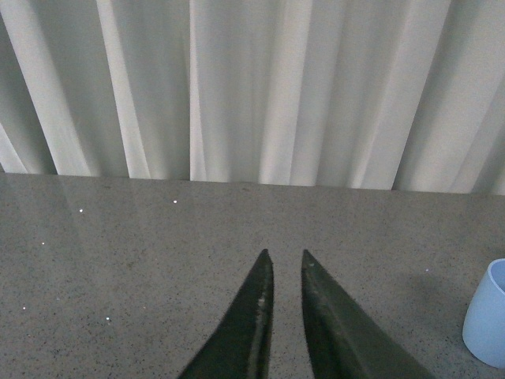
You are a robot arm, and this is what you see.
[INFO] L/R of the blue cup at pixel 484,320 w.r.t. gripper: Right
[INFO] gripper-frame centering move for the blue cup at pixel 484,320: 241 millimeters right / 215 millimeters down
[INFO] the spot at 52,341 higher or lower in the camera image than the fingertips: Lower
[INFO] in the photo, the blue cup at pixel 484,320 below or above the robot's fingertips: Below
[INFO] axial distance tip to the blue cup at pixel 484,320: 145 millimeters
